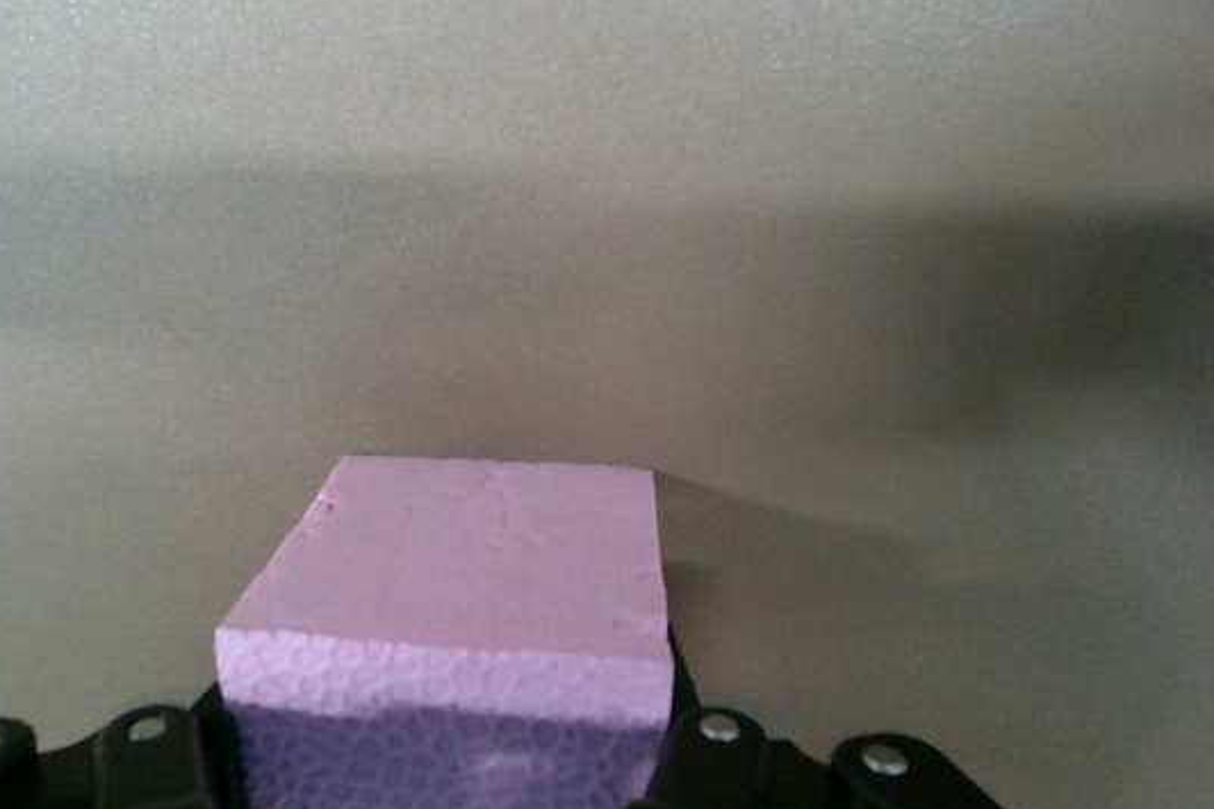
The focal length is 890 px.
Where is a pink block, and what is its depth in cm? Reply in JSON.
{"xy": [447, 664], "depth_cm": 10.9}
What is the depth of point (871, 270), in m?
0.152
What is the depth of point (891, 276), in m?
0.152
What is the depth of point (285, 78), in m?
0.153
